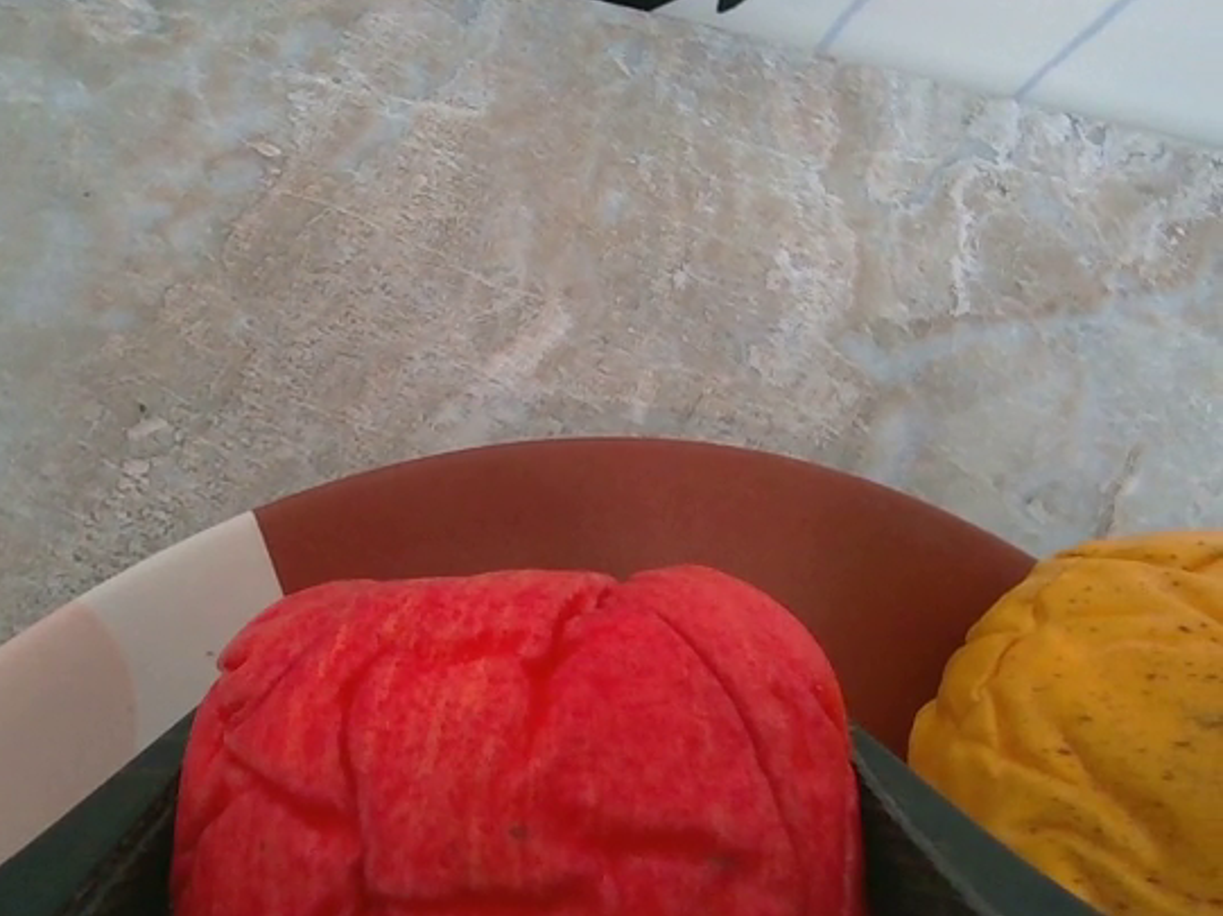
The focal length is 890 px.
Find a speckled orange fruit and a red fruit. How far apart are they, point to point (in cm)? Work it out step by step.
Speckled orange fruit: at (1099, 729), depth ≈ 8.9 cm
Red fruit: at (512, 729), depth ≈ 6.6 cm
Difference in the image plane ≈ 6.1 cm
Depth difference = 8.9 - 6.6 = 2.3 cm
Distance = √(difference in the image plane² + depth difference²) = √(6.1² + 2.3²) = 6.5 cm
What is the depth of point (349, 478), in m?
0.113
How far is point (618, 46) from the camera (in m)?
0.169
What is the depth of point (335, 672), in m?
0.071
